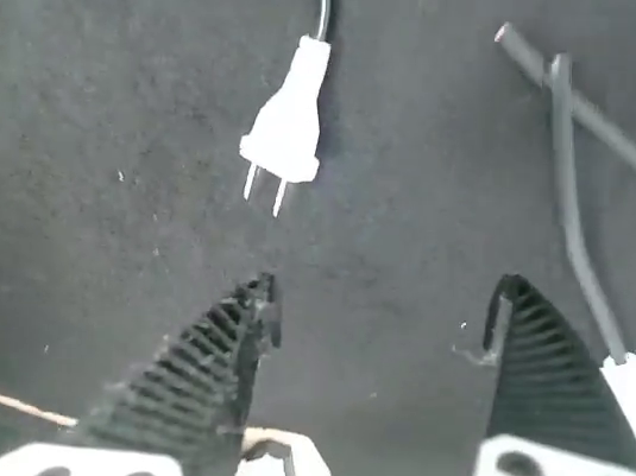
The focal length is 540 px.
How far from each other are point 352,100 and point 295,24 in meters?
0.028

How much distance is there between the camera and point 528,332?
10.4 cm

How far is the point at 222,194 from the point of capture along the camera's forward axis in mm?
190

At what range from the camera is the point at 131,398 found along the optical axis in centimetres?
9.0

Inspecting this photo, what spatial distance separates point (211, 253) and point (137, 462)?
0.133 metres

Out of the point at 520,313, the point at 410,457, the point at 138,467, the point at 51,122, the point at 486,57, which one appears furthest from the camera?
the point at 410,457

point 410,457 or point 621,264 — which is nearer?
point 621,264

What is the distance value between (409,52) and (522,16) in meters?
0.031

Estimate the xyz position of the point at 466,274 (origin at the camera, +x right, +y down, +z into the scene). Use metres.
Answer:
(0.055, 0.014, 0.201)

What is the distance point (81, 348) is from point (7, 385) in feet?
0.171

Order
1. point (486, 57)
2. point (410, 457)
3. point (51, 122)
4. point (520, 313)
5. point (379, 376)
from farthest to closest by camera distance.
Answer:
point (410, 457)
point (379, 376)
point (51, 122)
point (486, 57)
point (520, 313)

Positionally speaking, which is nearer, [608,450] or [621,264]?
[608,450]

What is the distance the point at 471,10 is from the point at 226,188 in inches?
3.78

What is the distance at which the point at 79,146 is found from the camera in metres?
0.183

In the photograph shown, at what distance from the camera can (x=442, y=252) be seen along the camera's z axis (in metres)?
0.196

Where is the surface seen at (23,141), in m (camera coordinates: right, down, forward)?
(-0.101, -0.033, 0.184)

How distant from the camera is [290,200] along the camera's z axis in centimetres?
18.8

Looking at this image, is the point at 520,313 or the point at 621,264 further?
the point at 621,264

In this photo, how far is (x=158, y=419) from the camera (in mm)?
87

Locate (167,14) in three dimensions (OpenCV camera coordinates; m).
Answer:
(-0.043, -0.064, 0.153)

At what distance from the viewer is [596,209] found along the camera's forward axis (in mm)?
178

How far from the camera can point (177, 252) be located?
8.16 inches

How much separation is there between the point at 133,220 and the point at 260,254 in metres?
0.049
